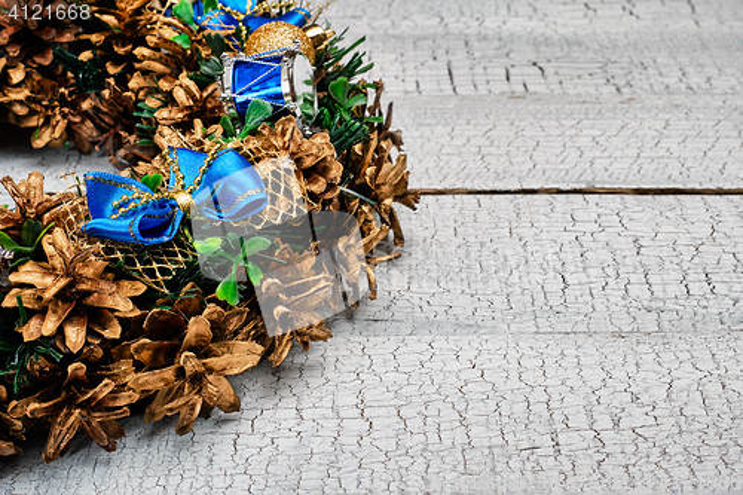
Compared with the dried pine cone seen at (190, 361), is the point at (714, 278) closer to the camera?
a) No
b) Yes
-> a
Next: the gold mesh ribbon seen at (180, 250) or the gold glitter decoration seen at (280, 39), which is closer to the camera?
a) the gold glitter decoration
b) the gold mesh ribbon
-> b
What's the length of the vector from the point at (724, 418) to the dried pine cone seen at (190, 361)?
a) 367 millimetres
b) 177 millimetres
-> b
How far does the camera sit from the blue and gold ornament seen at (179, 198)?
a) 348 millimetres
b) 115 millimetres
c) 200 millimetres
d) 66 millimetres
-> a
